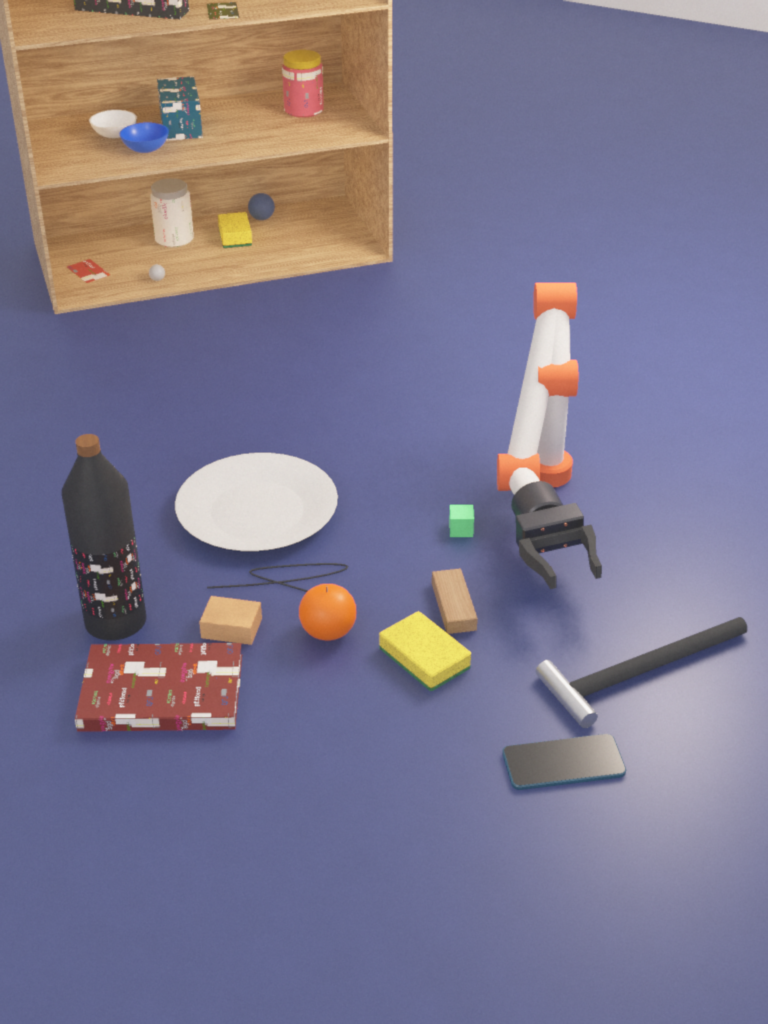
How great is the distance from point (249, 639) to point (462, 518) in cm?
39.1

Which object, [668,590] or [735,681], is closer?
[735,681]

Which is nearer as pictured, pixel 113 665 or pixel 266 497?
pixel 113 665

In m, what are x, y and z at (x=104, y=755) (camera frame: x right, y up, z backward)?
(-0.359, -0.313, -1.846)

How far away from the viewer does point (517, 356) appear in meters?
2.62

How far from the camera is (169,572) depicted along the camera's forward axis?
2135 mm

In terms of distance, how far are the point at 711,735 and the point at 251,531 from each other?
0.76 m

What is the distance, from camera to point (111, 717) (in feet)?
6.13

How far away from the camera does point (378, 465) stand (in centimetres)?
234.9

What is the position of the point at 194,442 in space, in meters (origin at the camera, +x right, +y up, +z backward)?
(-0.317, 0.116, -2.403)

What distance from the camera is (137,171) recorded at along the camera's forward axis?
8.653 feet

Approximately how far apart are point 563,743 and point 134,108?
167.6cm

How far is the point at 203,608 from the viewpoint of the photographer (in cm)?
207.1

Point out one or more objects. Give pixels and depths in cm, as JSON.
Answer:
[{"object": "cube", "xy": [461, 520], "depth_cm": 217.9}]

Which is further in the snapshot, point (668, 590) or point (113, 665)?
point (668, 590)

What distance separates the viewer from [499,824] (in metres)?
1.75

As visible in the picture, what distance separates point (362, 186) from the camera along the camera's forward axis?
299.0 cm

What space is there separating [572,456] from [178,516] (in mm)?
654
